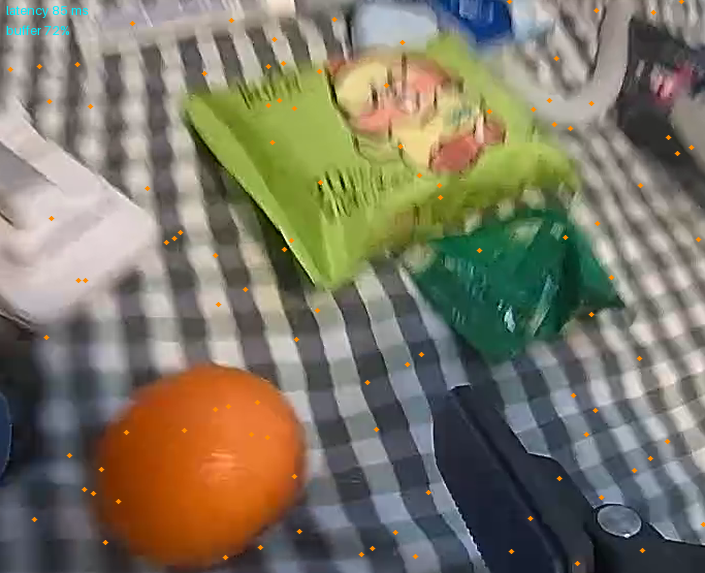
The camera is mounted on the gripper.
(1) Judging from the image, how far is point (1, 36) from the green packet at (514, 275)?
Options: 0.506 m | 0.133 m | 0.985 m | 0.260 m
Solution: 0.260 m
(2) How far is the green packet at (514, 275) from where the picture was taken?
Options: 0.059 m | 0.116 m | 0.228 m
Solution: 0.228 m
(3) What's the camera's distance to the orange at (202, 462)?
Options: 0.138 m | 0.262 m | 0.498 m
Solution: 0.138 m
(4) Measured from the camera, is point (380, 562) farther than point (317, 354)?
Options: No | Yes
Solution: No
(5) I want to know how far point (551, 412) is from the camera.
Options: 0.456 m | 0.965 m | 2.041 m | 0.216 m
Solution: 0.216 m
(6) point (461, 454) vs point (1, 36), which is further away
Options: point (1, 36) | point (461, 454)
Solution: point (1, 36)
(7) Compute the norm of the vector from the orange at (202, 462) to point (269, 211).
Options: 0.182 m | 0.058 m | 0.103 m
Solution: 0.103 m
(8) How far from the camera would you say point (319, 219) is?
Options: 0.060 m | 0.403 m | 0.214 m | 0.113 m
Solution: 0.214 m
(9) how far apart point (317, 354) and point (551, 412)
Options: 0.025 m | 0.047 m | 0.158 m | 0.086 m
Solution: 0.086 m
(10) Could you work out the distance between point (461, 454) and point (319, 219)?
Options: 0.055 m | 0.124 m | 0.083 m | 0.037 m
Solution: 0.124 m
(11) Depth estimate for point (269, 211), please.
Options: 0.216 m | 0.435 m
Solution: 0.216 m
